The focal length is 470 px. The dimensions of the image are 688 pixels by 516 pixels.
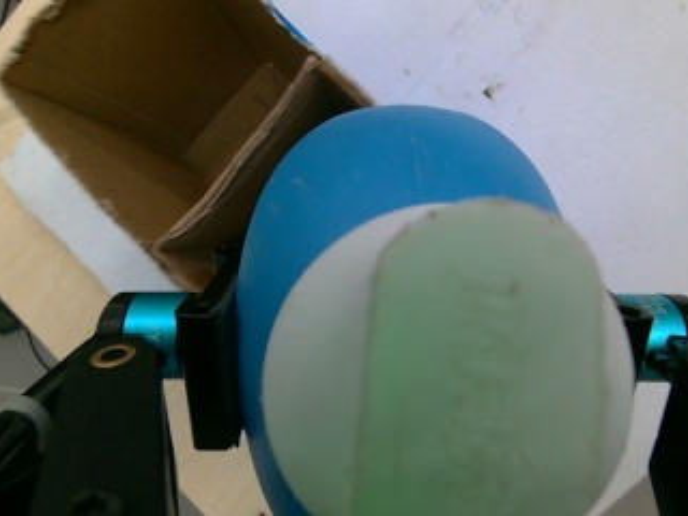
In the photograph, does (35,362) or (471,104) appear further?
(35,362)

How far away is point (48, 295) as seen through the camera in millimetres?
382

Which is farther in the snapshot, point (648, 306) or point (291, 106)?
point (291, 106)

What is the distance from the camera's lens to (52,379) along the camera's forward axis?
75 mm

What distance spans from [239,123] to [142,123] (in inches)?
2.92

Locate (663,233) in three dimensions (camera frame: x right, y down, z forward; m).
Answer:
(0.213, -0.016, 0.305)

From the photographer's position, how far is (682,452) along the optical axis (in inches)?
2.72

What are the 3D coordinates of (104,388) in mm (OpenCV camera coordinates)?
(-34, 18, 66)

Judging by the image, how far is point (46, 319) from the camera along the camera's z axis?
0.383 metres

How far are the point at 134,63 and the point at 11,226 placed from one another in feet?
0.755

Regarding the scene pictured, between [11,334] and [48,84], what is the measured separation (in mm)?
1246

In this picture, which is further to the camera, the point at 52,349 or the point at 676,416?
the point at 52,349

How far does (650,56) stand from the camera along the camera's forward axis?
0.995 ft

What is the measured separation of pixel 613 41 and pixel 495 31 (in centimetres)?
7.8

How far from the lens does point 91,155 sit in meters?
0.202

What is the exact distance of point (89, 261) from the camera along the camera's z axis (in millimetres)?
370

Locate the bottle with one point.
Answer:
(379, 194)

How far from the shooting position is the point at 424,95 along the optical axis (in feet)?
1.067
